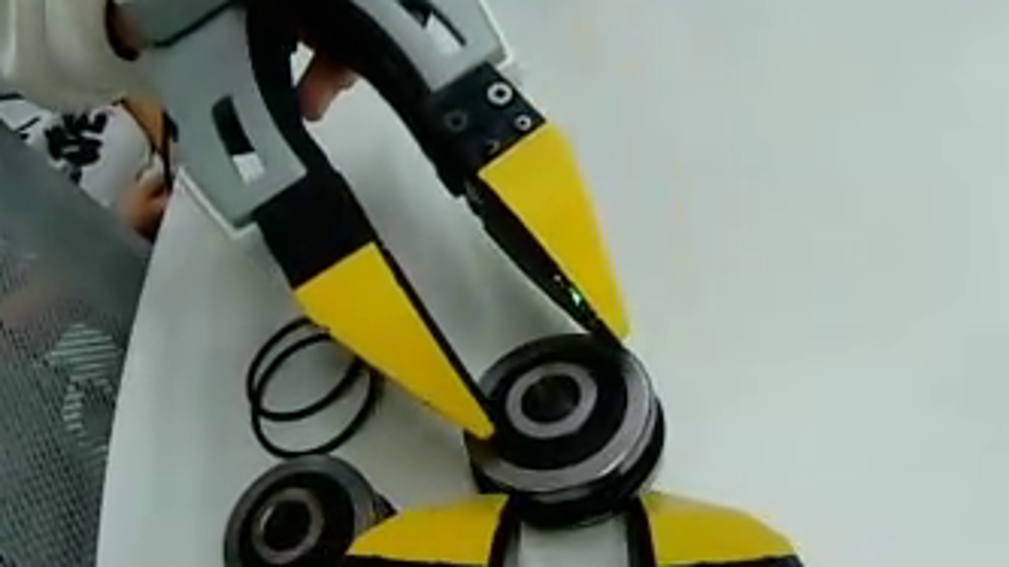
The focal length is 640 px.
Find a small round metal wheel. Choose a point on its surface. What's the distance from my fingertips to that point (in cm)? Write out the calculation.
Where the fingertips would meet: pixel (570, 489), depth ≈ 12.5 cm
Small round metal wheel: pixel (574, 450), depth ≈ 11.9 cm
Forward = object depth − fingertip depth = 11.9 − 12.5 = -0.6 cm
Right of the fingertips ≈ 0.0 cm
Down from the fingertips ≈ -1.2 cm
Total distance = √(forward² + right² + down²) = √((-0.6)² + 0.0² + (-1.2)²) = 1.3 cm
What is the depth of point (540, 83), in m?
0.300
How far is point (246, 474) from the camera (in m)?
0.155
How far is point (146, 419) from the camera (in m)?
0.182
